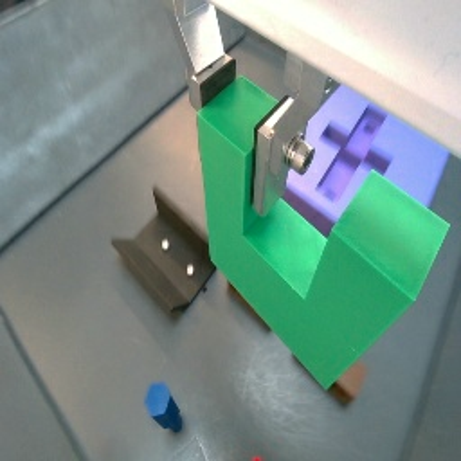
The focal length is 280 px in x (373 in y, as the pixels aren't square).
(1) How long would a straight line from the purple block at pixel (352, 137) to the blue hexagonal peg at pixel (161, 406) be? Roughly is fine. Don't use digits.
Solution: forty-two centimetres
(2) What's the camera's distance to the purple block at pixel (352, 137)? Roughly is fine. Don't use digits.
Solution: forty-seven centimetres
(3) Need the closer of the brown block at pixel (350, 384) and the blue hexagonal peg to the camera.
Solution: the blue hexagonal peg
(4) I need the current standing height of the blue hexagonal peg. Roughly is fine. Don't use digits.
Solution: ten centimetres
